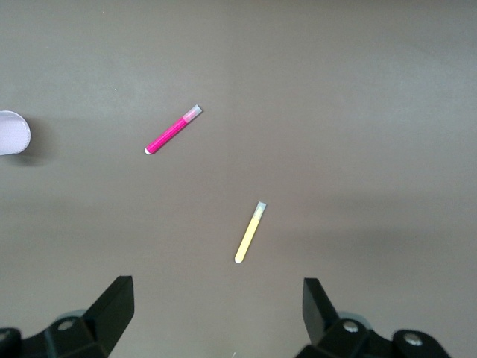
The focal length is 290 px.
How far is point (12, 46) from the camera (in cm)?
52.9
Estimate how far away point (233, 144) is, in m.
0.550
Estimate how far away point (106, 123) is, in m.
0.548
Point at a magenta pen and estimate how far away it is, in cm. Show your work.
Pixel: (196, 111)
Endpoints: (146, 153), (199, 107)
Size in the image = sqrt((199 - 146)^2 + (153 - 107)^2) = 70 px
True size: about 13.5 cm
Distance from the camera = focal length * true size / size in the image = 290 * 13.5 / 70 = 55.9 cm
